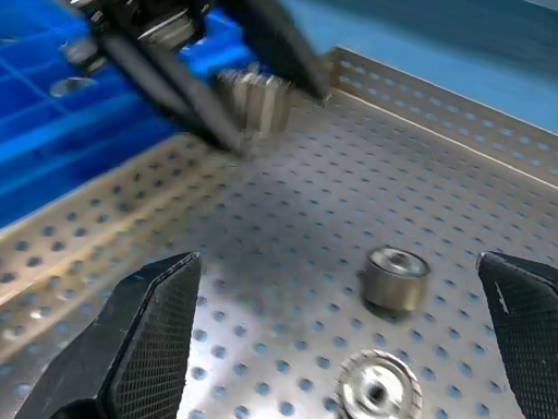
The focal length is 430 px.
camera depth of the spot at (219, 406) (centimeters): 20.4
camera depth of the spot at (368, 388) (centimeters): 18.8
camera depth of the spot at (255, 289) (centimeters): 25.0
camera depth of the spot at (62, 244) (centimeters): 25.0
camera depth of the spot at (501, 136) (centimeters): 32.9
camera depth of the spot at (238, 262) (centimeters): 26.4
